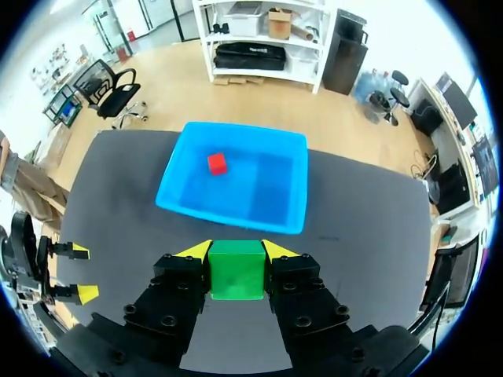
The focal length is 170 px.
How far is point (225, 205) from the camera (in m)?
0.303
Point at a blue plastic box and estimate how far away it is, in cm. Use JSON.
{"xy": [228, 218], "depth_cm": 22.5}
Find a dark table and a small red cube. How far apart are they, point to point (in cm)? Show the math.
Dark table: pixel (354, 236), depth ≈ 26.4 cm
Small red cube: pixel (217, 163), depth ≈ 30.3 cm
Offset in the image plane ≈ 30.1 cm
Depth offset = 30.3 - 26.4 = 3.9 cm
Distance = sqrt(offset in the image plane^2 + depth offset^2) = sqrt(30.1^2 + 3.9^2) = 30.4 cm
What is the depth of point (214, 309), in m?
0.232
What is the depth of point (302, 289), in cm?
6.3
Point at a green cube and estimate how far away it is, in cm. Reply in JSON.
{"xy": [236, 271], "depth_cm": 8.7}
